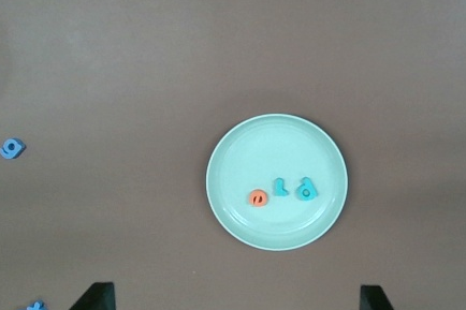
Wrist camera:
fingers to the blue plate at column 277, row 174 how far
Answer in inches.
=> approx. 17.3 in
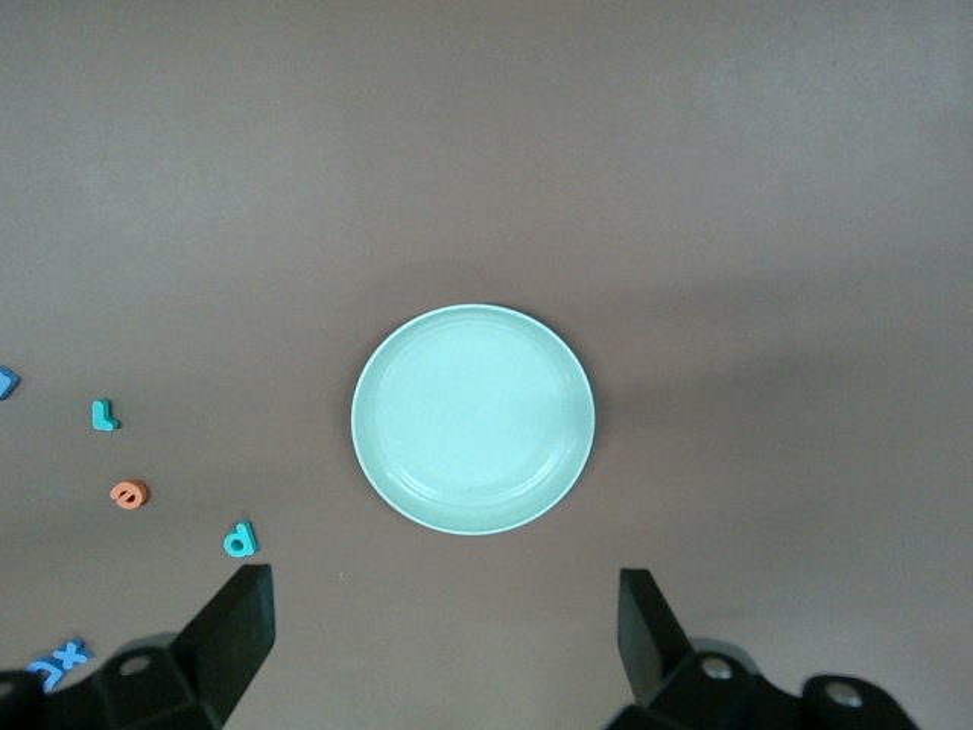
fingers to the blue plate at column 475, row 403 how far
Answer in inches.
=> approx. 13.2 in
